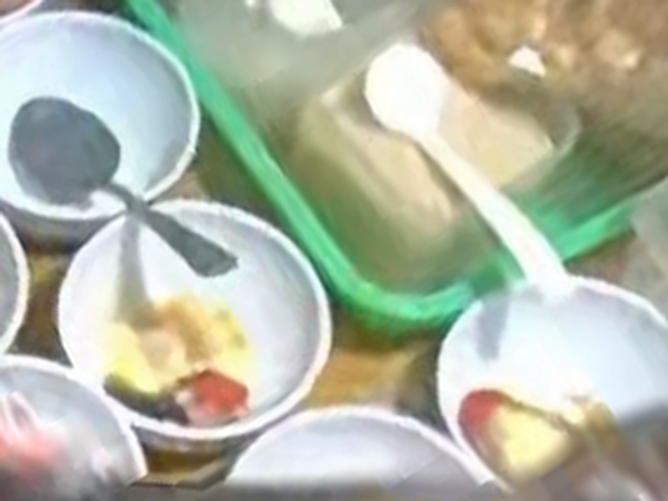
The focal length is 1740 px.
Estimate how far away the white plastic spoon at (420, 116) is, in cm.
61.6
